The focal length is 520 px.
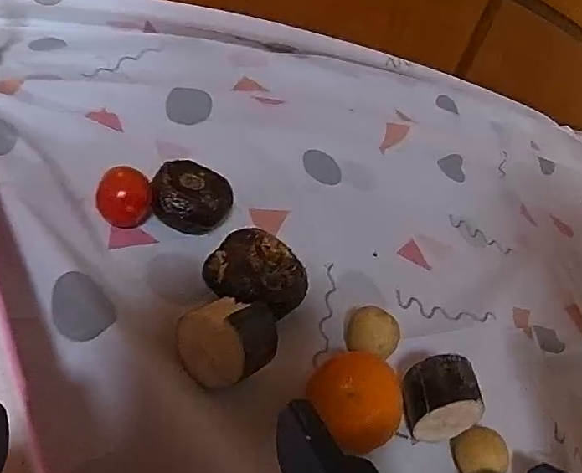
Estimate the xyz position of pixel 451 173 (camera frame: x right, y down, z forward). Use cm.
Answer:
(14.0, -5.3, 42.4)

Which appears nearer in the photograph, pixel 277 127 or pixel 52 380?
pixel 52 380

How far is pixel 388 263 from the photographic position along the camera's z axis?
0.31 meters

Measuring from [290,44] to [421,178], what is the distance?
18.2 centimetres

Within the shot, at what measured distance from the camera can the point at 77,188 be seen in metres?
0.25

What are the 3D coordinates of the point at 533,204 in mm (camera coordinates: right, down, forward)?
(241, -33, 464)

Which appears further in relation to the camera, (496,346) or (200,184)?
(496,346)

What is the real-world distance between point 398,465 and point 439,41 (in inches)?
19.03

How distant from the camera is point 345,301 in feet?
0.89

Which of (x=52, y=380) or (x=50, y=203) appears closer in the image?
(x=52, y=380)

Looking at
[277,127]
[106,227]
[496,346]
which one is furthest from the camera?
[277,127]

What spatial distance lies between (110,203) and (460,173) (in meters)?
0.31

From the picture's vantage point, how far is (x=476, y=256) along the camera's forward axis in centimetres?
36.1

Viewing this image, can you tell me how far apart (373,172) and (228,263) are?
0.607ft

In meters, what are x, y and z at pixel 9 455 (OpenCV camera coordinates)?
(-0.088, 0.072, 0.138)

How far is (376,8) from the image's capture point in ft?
1.65

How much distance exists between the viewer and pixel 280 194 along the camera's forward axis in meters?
0.32

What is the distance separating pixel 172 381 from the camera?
0.19 meters

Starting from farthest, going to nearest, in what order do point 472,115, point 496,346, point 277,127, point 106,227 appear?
1. point 472,115
2. point 277,127
3. point 496,346
4. point 106,227

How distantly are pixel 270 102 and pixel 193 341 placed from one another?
0.21m

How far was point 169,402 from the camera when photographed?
0.18 m

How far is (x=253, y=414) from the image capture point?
0.19 meters

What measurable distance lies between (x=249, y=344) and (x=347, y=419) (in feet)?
0.15
